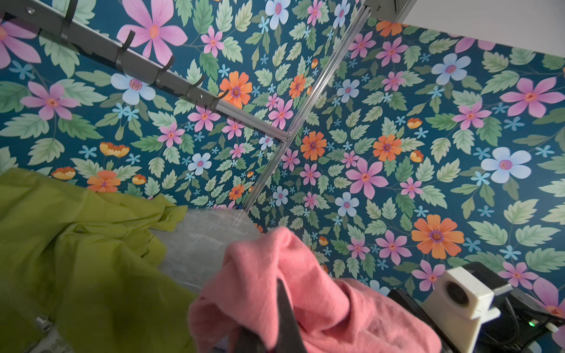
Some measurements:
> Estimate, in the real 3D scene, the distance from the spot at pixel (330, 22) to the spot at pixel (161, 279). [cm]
86.1cm
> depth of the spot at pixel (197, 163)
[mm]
701mm
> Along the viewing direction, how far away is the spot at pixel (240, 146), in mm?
781mm
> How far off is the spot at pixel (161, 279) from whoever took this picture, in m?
0.344m
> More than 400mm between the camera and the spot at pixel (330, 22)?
yep
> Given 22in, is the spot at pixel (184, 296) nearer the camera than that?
yep
